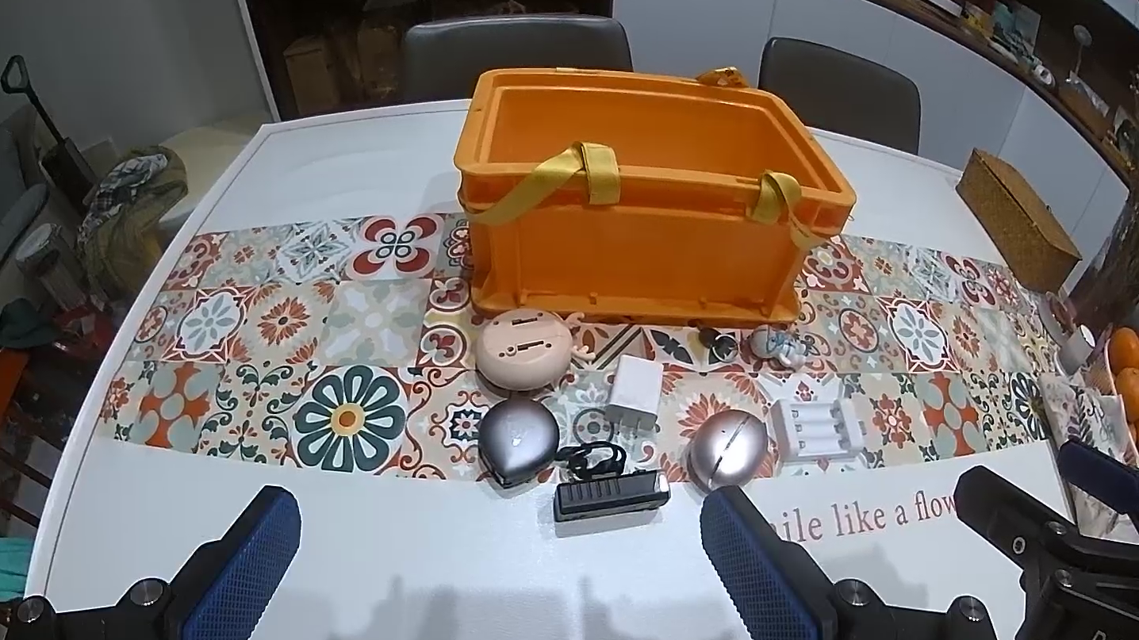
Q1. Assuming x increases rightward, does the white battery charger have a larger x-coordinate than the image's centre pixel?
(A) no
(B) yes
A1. (B) yes

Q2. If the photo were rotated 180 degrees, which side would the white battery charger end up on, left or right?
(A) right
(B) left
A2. (B) left

